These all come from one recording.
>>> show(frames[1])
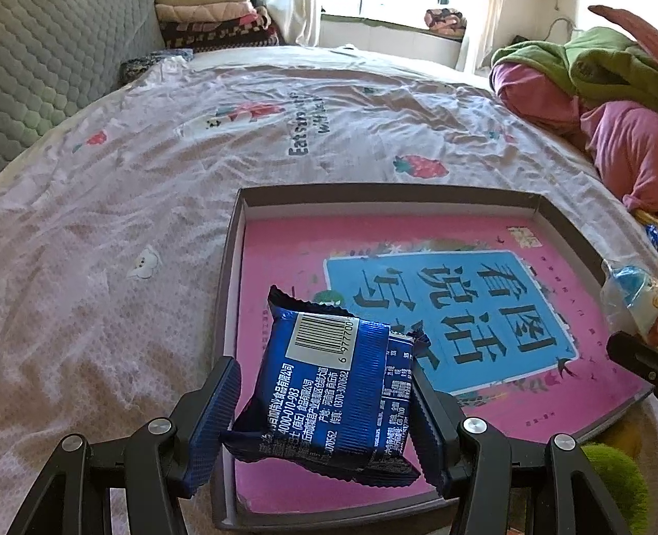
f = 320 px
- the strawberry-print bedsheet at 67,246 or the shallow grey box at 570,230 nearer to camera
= strawberry-print bedsheet
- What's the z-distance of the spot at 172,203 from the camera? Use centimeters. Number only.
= 26
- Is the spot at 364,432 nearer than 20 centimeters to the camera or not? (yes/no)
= Yes
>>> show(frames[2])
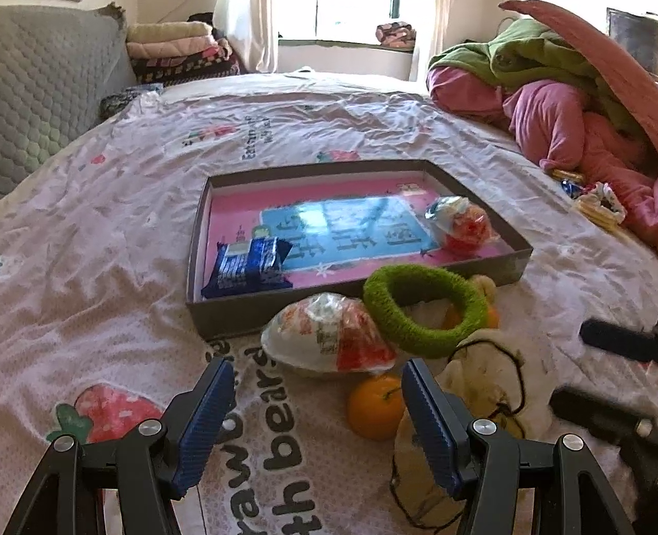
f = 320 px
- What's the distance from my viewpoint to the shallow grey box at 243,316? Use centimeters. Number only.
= 21
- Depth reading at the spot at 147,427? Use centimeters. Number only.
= 7
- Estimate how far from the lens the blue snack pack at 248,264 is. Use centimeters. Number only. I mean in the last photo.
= 24
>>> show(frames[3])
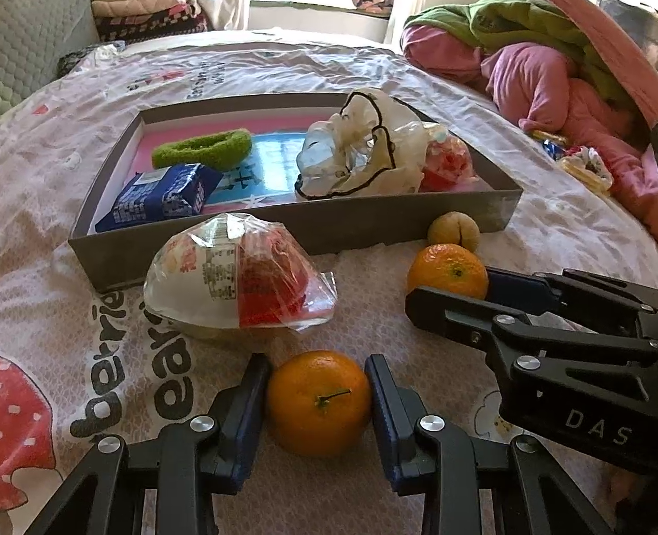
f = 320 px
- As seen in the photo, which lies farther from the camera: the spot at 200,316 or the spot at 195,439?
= spot at 200,316
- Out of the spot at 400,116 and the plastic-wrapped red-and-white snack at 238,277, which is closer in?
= plastic-wrapped red-and-white snack at 238,277
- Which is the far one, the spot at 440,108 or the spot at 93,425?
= spot at 440,108
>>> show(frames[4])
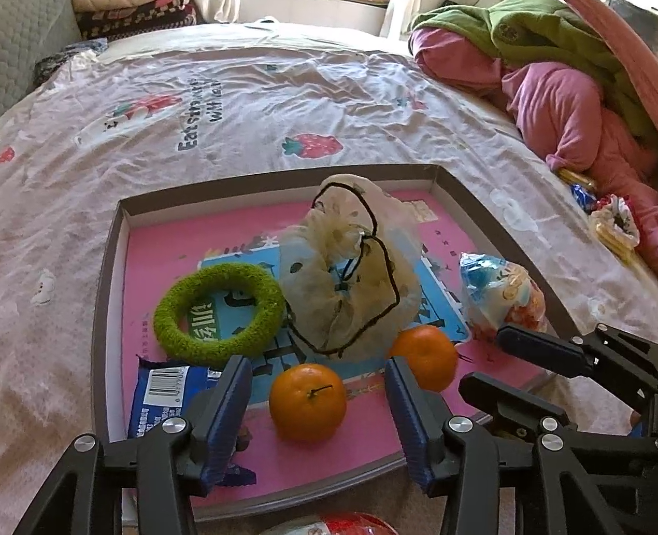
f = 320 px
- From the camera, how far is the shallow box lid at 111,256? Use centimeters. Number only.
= 18
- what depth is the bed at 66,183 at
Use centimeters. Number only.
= 25
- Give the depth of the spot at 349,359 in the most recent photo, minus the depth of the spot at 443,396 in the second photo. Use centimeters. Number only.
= 9
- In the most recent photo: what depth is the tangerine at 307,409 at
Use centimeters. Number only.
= 13
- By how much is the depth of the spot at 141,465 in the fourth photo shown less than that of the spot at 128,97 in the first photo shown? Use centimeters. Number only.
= 44
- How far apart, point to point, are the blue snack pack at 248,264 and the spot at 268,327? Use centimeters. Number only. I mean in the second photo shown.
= 7
